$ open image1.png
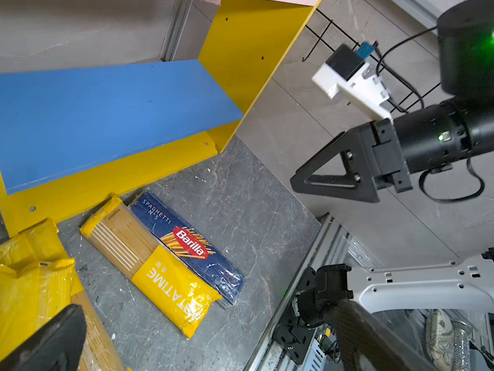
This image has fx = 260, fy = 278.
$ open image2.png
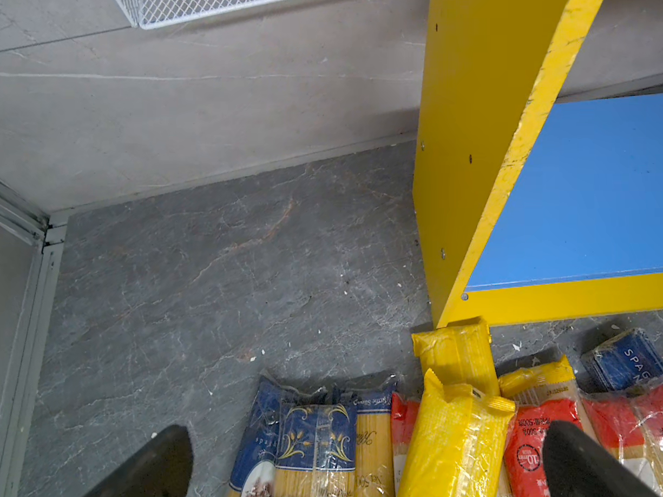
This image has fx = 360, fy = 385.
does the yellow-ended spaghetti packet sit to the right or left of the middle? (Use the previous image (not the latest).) left
